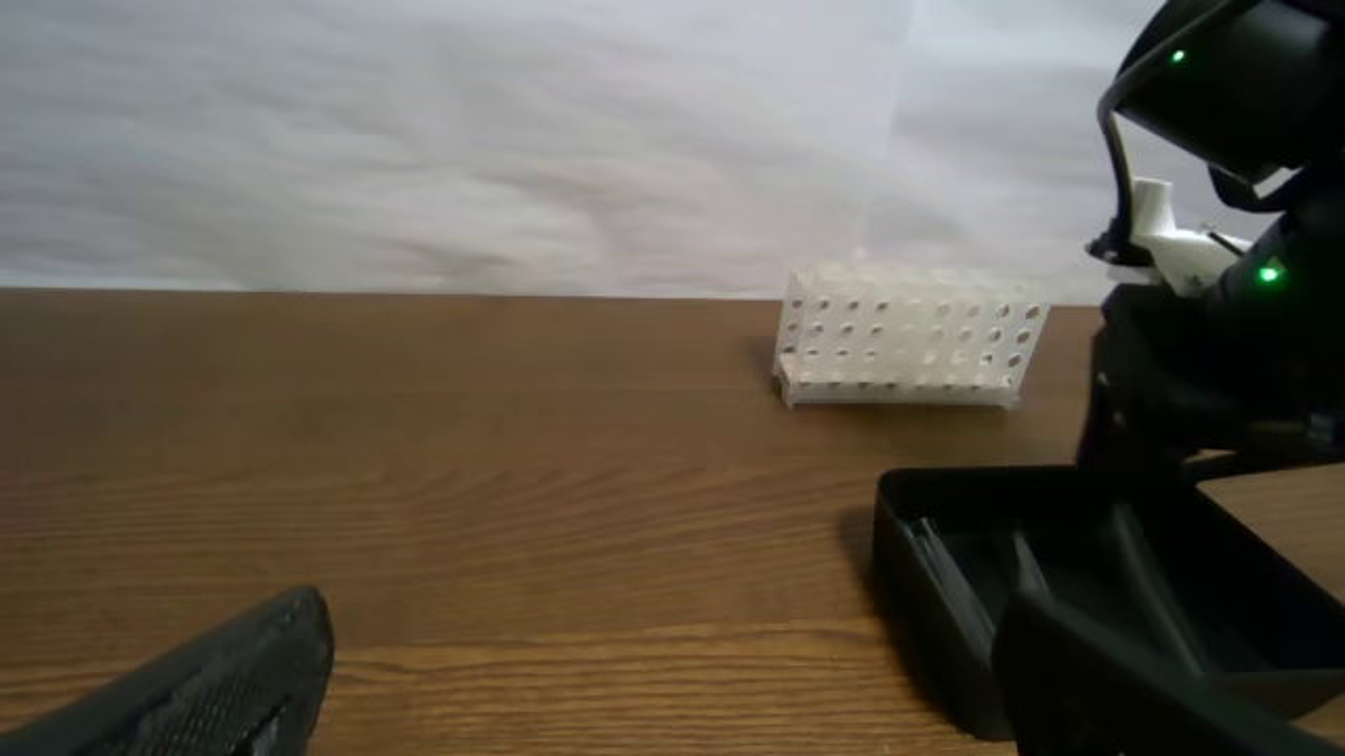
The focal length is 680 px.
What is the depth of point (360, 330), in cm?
54.1
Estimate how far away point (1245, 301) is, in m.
0.25
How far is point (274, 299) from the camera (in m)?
0.58
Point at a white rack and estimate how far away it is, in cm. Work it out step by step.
Position in the image: (898, 334)
Edges: (778, 334), (1037, 336)
Apparent size = sqrt((1037 - 778)**2 + (336 - 334)**2) = 259 px
Actual size ~ 19.1 cm
Depth = focal length * actual size / apparent size = 680 * 19.1 / 259 = 50.1 cm
